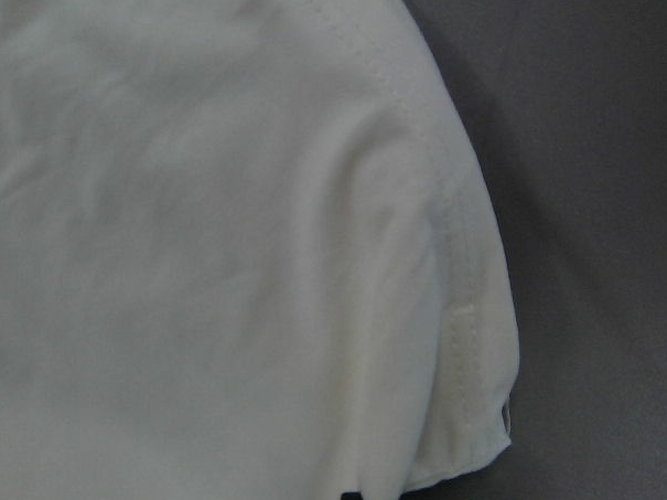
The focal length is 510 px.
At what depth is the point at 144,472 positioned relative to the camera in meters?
0.166

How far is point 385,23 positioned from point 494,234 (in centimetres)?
7.4

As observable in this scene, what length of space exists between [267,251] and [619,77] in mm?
120

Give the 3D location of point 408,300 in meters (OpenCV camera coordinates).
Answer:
(0.022, 0.015, 0.148)

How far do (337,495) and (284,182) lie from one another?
9.5cm

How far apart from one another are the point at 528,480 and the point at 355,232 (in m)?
0.100

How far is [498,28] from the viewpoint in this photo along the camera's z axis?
157 millimetres

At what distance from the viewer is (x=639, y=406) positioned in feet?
0.538

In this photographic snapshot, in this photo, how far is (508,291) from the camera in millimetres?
153

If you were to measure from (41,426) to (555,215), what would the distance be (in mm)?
183

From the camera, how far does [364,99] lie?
0.159 meters

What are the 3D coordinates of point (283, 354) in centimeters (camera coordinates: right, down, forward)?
(-1.5, 3.3, 15.9)

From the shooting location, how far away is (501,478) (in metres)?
0.168

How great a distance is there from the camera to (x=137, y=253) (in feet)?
0.556

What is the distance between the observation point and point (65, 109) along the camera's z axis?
17.0cm

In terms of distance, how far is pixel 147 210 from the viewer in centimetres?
16.9

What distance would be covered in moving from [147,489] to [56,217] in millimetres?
95

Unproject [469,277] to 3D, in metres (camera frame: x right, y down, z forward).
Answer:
(0.040, 0.008, 0.152)
